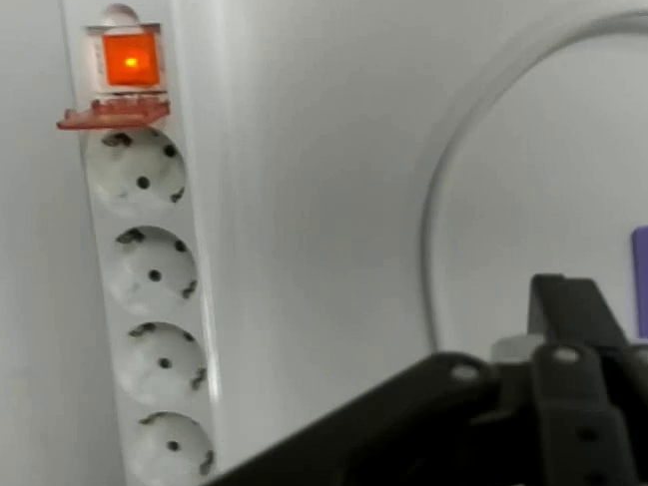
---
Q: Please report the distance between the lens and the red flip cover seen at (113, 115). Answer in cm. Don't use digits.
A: thirty centimetres
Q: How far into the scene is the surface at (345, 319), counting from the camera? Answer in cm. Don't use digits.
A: thirty-five centimetres
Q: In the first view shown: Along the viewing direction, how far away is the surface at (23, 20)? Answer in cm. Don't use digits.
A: thirty-five centimetres
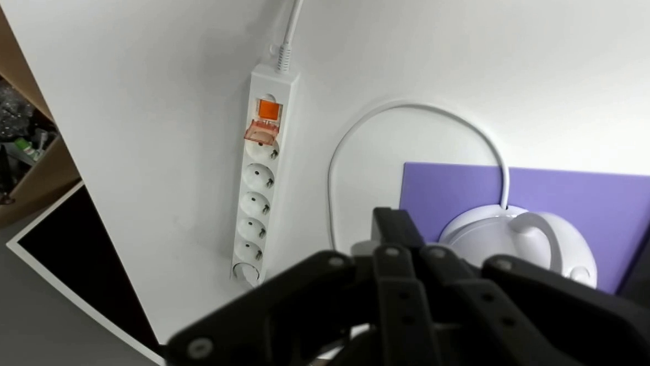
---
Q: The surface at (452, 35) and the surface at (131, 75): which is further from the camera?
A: the surface at (131, 75)
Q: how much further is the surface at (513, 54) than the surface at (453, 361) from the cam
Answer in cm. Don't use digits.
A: thirty-two centimetres
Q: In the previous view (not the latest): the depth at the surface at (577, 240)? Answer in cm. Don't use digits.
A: thirty-two centimetres
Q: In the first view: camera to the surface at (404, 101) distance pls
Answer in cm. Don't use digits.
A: thirty-two centimetres
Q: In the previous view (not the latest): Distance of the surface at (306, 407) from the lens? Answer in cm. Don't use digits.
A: thirty-seven centimetres
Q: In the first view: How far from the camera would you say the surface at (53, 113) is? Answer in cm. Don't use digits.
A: thirty-six centimetres
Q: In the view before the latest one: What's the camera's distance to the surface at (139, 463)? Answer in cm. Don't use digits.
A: thirty-five centimetres
